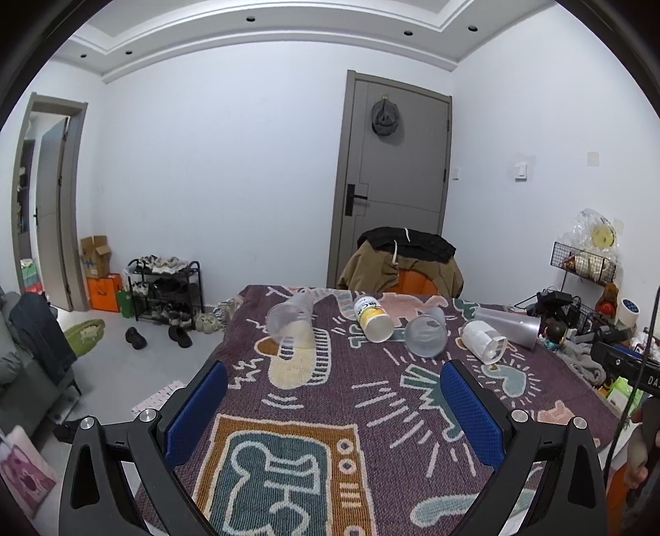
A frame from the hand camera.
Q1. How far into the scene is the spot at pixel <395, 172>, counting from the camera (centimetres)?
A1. 171.2 cm

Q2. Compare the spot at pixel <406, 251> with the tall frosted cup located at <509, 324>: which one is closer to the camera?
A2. the tall frosted cup located at <509, 324>

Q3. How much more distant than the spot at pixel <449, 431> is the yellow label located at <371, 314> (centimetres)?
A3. 21.8 cm

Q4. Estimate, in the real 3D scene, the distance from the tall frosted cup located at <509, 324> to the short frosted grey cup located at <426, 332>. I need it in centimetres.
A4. 25.4 cm

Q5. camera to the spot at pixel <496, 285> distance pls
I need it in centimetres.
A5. 121.7 cm

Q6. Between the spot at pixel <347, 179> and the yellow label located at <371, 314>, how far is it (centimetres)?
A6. 146.0 cm

